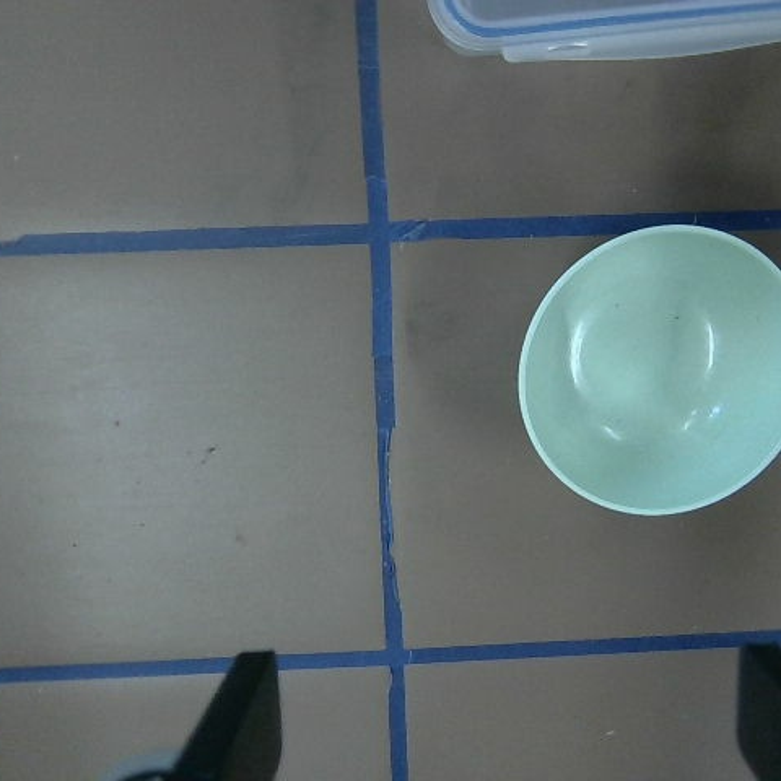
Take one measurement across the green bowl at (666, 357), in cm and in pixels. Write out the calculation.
True size ~ 13.6 cm
Opposite edges: (665, 226), (665, 513)
Size in pixels = 513 - 226 = 287 px
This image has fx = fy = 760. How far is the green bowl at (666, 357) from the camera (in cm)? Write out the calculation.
Distance = focal length * true size / size in pixels = 760 * 13.6 / 287 = 36.0 cm
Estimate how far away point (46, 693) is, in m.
0.436
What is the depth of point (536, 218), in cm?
38.3
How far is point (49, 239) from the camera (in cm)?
37.5
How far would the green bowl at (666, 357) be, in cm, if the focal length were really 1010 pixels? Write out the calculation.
Distance = focal length * true size / size in pixels = 1010 * 13.6 / 287 = 47.9 cm
